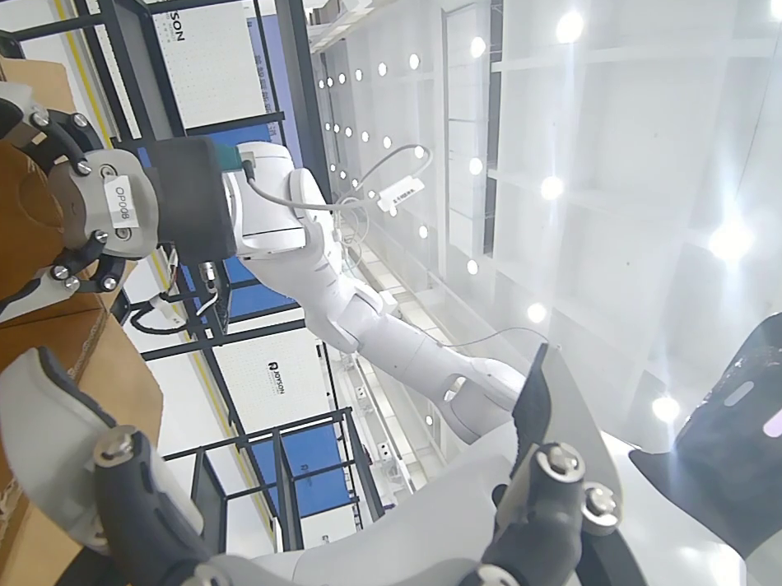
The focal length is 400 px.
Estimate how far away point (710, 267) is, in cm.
368.0
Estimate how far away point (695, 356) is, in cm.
393.8
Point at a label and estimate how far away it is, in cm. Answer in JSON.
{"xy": [116, 188], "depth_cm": 26.0}
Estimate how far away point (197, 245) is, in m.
0.220
